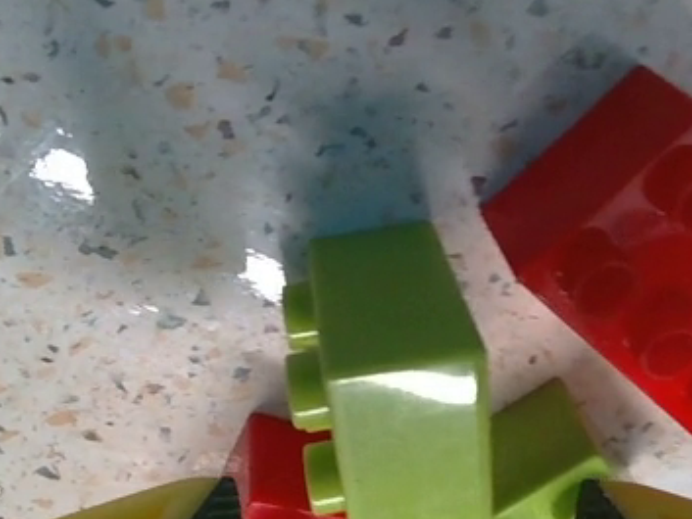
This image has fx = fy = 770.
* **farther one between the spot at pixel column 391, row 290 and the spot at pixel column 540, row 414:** the spot at pixel column 540, row 414
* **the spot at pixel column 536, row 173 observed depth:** 4.2 inches
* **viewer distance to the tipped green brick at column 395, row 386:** 3.4 inches
